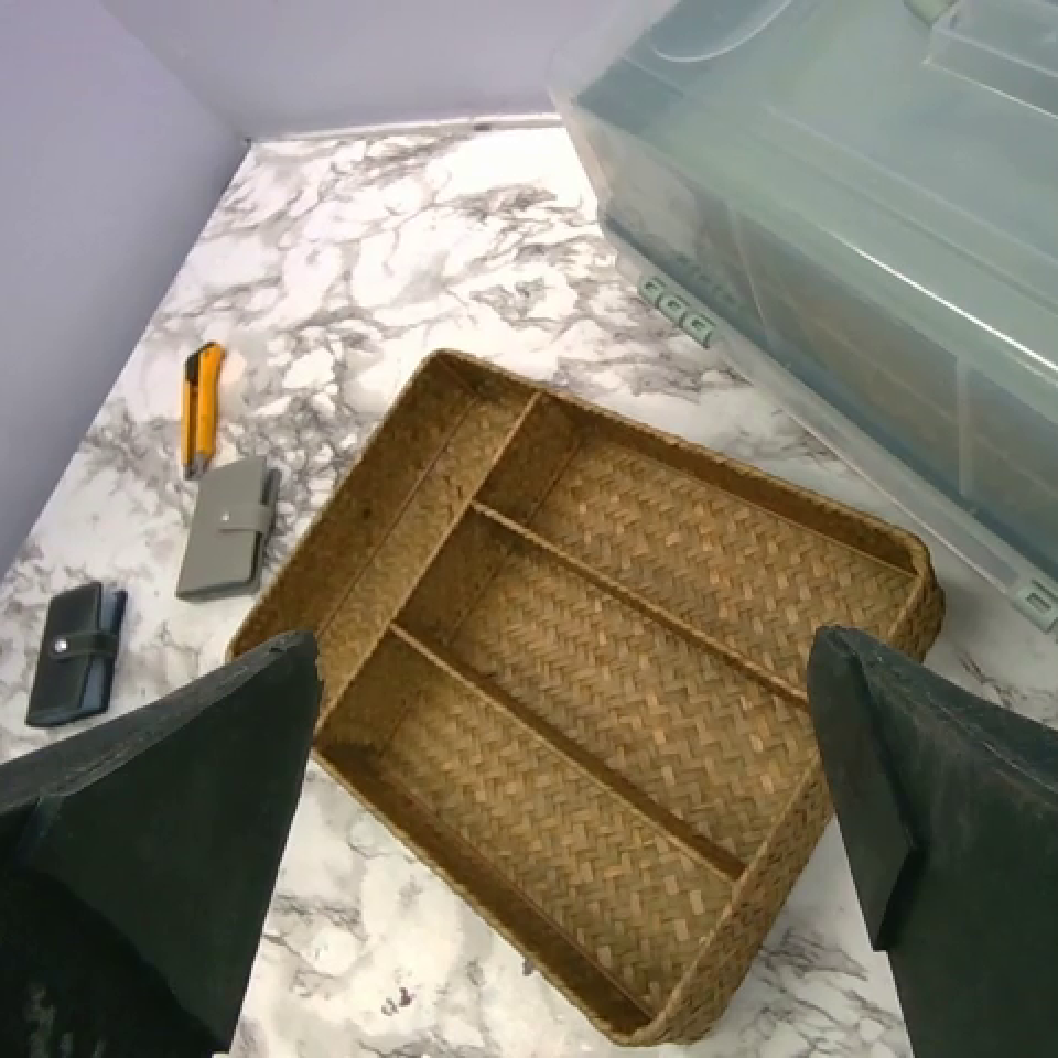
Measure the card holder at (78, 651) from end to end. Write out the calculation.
True size: about 10.9 cm
Edge pixels: (65, 721), (90, 582)
Size in pixels = sqrt((90 - 65)^2 + (721 - 582)^2) = 141 px
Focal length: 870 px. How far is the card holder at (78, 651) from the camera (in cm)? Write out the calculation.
Depth = focal length * true size / size in pixels = 870 * 10.9 / 141 = 67.3 cm
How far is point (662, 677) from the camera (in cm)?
47.6
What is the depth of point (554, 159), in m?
0.69
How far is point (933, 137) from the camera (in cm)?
28.2
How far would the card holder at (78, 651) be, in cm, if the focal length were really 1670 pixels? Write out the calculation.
Depth = focal length * true size / size in pixels = 1670 * 10.9 / 141 = 129.1 cm
